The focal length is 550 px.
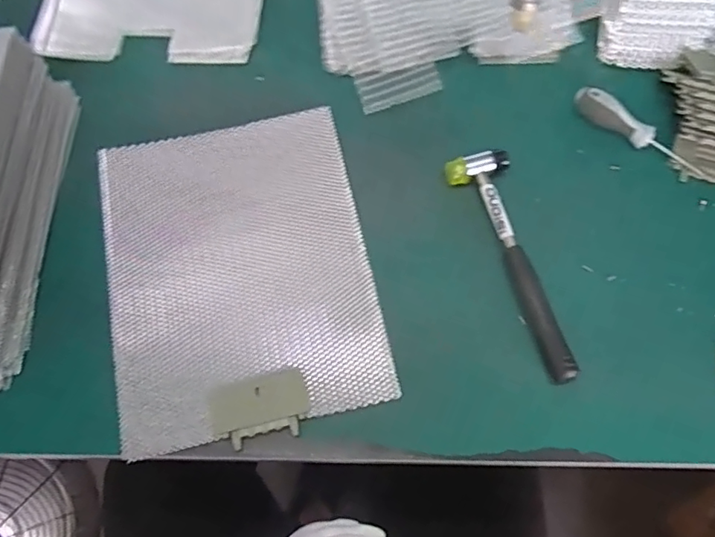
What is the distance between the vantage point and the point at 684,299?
50.8 centimetres

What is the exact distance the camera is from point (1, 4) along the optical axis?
2.260 feet

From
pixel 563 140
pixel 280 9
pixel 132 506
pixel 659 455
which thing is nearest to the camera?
pixel 659 455

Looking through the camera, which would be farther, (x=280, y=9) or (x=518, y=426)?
(x=280, y=9)

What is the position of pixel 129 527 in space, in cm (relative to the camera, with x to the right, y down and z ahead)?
(-33.1, 37.6, 75.5)

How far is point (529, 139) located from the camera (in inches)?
22.98

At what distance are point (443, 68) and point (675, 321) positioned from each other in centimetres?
35.1

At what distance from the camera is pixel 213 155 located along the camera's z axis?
58.6cm

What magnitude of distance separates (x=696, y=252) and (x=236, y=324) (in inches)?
17.61

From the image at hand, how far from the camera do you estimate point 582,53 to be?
626 millimetres

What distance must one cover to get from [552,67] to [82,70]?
51.3cm

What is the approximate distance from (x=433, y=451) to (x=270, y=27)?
496mm

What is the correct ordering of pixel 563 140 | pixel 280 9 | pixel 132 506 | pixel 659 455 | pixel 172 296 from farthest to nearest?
1. pixel 132 506
2. pixel 280 9
3. pixel 563 140
4. pixel 172 296
5. pixel 659 455

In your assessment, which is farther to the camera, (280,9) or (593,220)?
(280,9)

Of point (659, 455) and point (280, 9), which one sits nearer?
point (659, 455)

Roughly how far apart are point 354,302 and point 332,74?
26.7 centimetres

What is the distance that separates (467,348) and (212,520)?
1.803 feet

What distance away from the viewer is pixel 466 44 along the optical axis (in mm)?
623

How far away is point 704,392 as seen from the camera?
0.467 meters

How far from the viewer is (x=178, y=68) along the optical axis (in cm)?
65.8

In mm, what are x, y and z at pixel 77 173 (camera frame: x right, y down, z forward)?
(-292, -95, 590)

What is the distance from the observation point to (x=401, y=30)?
628mm

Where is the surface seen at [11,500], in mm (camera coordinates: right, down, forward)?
(-586, 393, 890)
